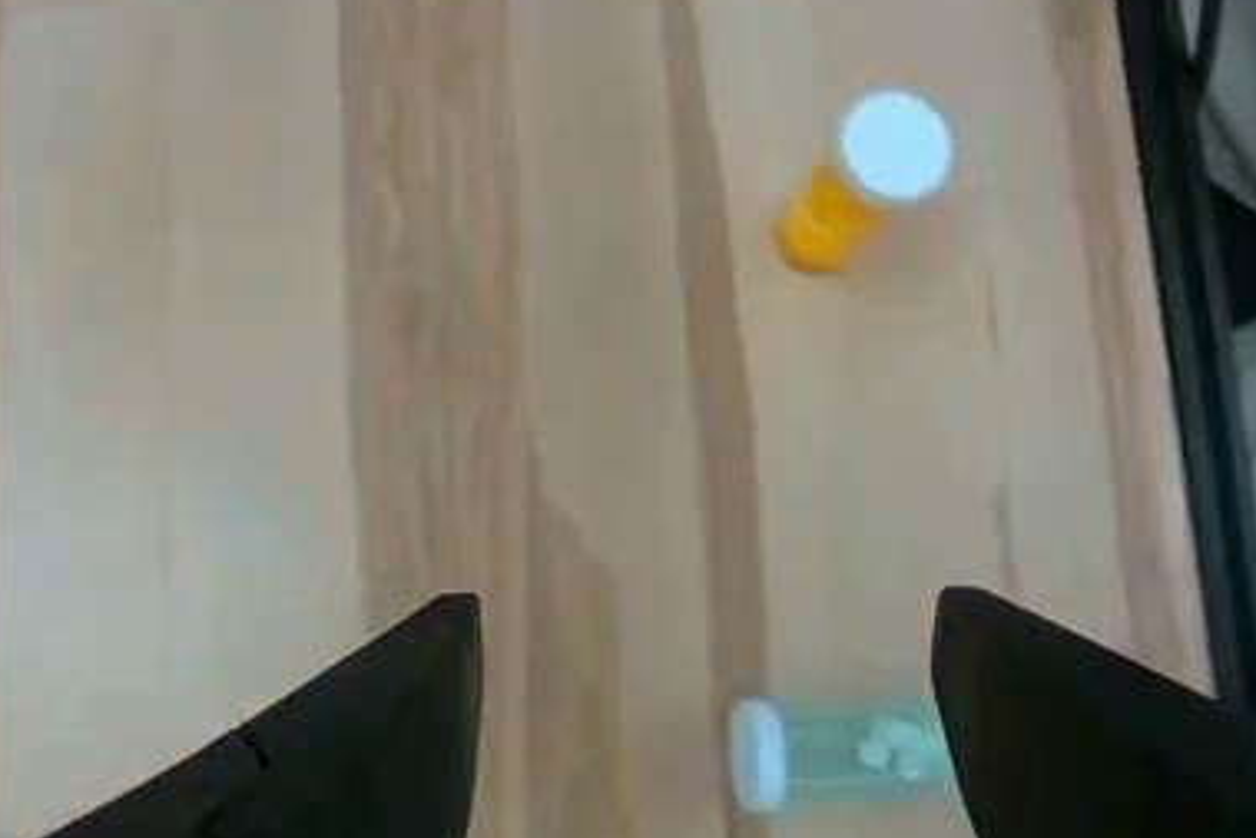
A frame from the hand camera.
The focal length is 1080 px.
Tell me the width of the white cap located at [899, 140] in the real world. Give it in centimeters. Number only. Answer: 2.6
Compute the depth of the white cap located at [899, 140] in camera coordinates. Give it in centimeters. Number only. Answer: 24.5
